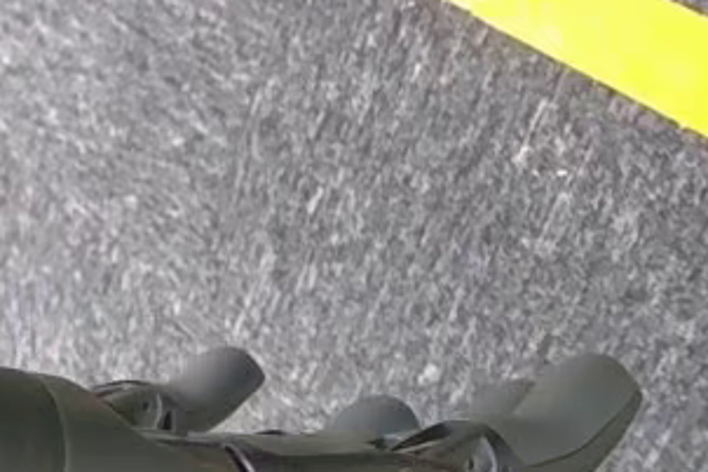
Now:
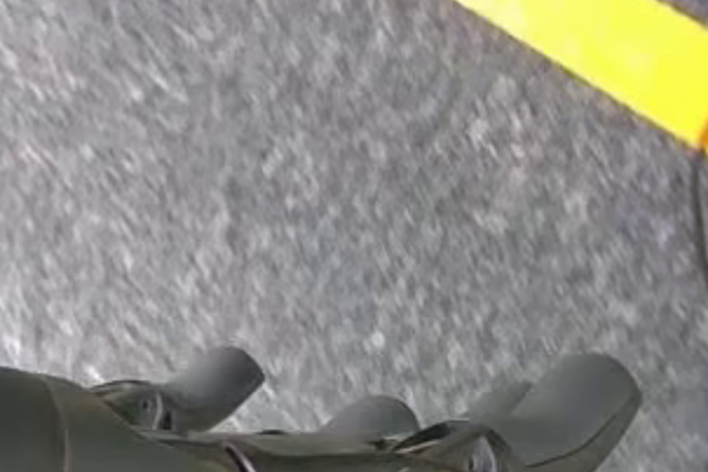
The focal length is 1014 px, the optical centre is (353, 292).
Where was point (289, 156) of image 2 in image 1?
[332, 193]
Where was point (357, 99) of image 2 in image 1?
[397, 132]
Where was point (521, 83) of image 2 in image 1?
[563, 105]
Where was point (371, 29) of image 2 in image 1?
[408, 62]
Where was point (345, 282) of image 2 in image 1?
[395, 316]
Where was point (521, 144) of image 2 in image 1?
[566, 166]
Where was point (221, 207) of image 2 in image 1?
[267, 248]
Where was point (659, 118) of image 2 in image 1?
[705, 130]
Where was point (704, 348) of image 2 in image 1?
out of view
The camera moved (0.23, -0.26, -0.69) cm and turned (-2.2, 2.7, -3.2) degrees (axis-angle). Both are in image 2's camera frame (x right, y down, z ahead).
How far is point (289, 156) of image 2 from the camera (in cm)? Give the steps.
Same point in image 1: (332, 193)
Lens distortion: small
With the camera's turn undone = (332, 193) rotated by (2.2, -2.7, 3.2) degrees = (291, 151)
Parallax in y = 151 - 156 = -5 px, too small to triangulate
Depth ≈ 80.5 cm
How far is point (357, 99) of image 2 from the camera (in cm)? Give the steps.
Same point in image 1: (397, 132)
Lens distortion: small
With the camera's turn undone = (397, 132) rotated by (2.2, -2.7, 3.2) degrees = (359, 93)
Parallax in y = 93 - 99 = -6 px, too small to triangulate
Depth ≈ 76.3 cm
